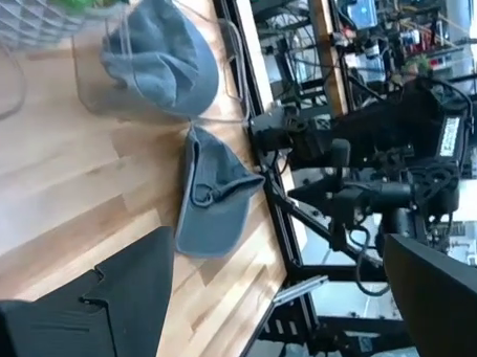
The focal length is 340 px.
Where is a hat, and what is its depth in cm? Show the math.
Pixel: (221, 184)
Endpoints: (215, 256), (226, 145)
Span in the image = √((226 - 215)² + (256 - 145)²) = 112 px
Physical span ≈ 21.3 cm
Distance = focal length × physical span / span in the image = 340 × 21.3 / 112 = 64.7 cm
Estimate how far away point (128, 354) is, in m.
0.071
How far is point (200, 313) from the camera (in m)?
0.603
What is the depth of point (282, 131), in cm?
78.8
